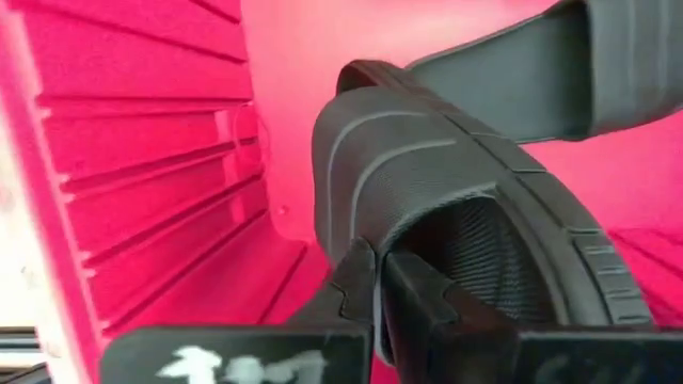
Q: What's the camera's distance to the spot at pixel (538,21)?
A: The z-distance from the camera to the spot at pixel (538,21) is 0.255 metres.
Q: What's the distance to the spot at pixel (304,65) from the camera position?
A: The range from the camera to the spot at pixel (304,65) is 0.288 metres.
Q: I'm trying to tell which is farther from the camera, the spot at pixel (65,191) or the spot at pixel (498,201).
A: Of the spot at pixel (65,191) and the spot at pixel (498,201), the one with the larger depth is the spot at pixel (65,191).
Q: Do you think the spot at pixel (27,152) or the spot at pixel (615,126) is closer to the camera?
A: In this photo, of the spot at pixel (27,152) and the spot at pixel (615,126), the one closer to the camera is the spot at pixel (27,152).
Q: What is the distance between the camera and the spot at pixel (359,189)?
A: In this image, the depth of the spot at pixel (359,189) is roughly 0.115 metres.
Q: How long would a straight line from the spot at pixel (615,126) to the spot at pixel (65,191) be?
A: distance from the spot at pixel (615,126) to the spot at pixel (65,191) is roughly 0.347 metres
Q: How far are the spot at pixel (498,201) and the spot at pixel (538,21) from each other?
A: The vector from the spot at pixel (498,201) to the spot at pixel (538,21) has a length of 0.232 metres.
